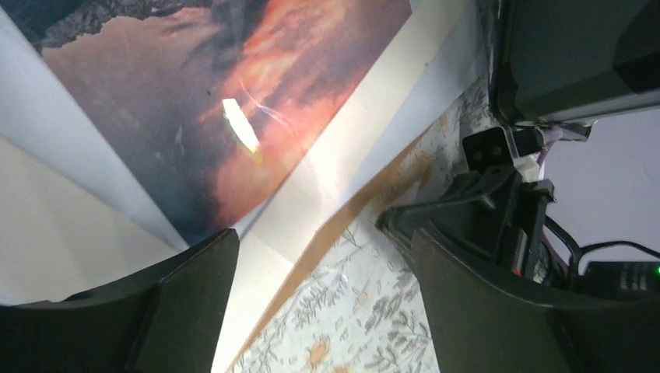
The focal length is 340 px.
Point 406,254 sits 0.21 meters from the camera.
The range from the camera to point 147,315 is 0.07 meters.
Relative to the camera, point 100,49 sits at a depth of 0.11 meters.
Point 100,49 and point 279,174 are 0.09 meters apart.
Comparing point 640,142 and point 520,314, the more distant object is point 640,142.
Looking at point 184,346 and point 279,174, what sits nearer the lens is point 184,346.
